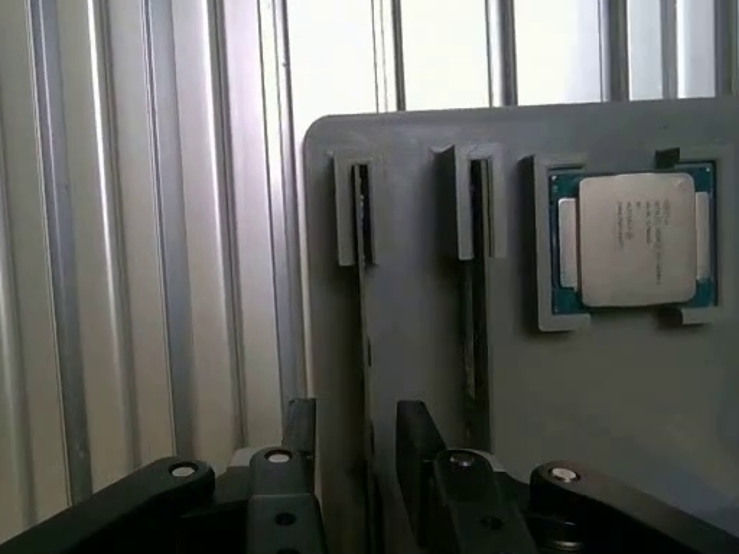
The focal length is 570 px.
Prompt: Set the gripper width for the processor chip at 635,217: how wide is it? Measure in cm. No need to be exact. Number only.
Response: 4

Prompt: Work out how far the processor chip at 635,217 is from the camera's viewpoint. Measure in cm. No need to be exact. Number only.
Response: 18

